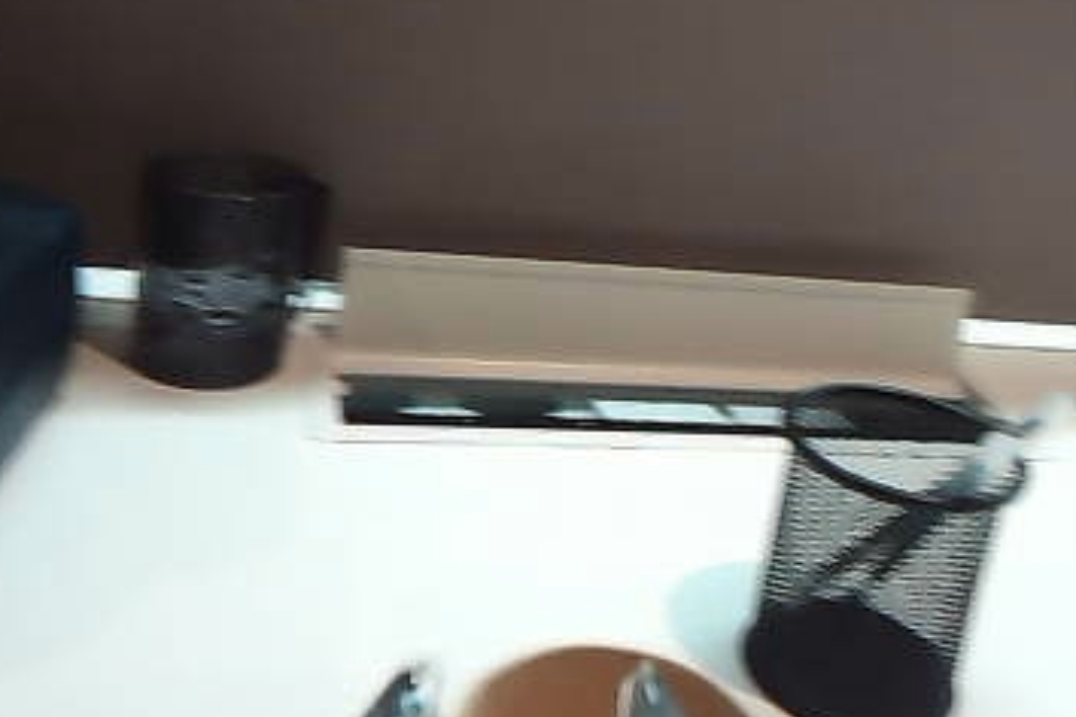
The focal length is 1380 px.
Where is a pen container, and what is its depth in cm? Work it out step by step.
Location: (855, 514)
Endpoints: (774, 546), (977, 582)
Size in the image = √((977 − 774)² + (582 − 546)²) = 206 px
True size ≈ 7.2 cm
Depth = focal length × true size ÷ size in the image = 1380 × 7.2 ÷ 206 = 48.2 cm
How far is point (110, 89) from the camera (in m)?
0.695
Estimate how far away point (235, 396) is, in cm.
66.1
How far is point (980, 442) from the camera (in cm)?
52.8
